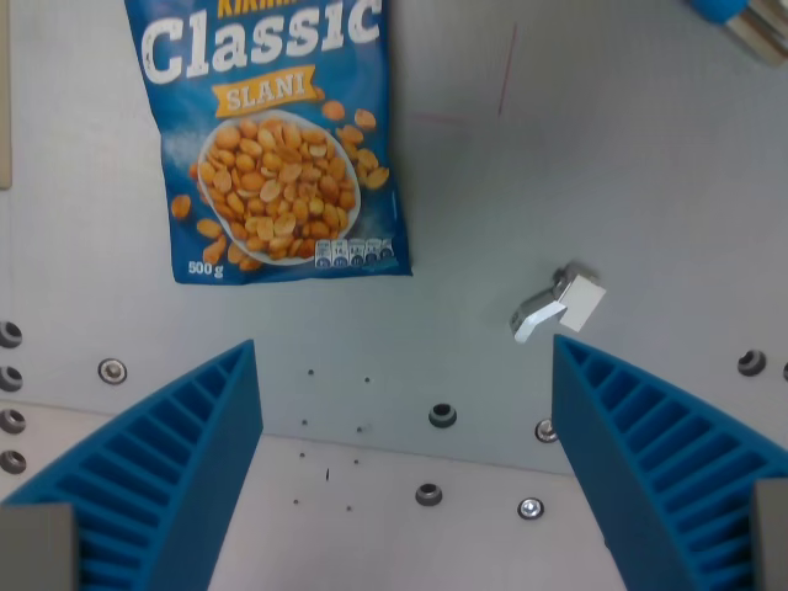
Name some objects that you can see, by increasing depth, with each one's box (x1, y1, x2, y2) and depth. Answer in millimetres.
- blue peanut bag: [126, 0, 410, 284]; 381 mm
- beige wooden strip: [726, 10, 788, 66]; 395 mm
- beige wooden strip: [0, 0, 12, 188]; 413 mm
- silver metal latch: [510, 262, 606, 344]; 432 mm

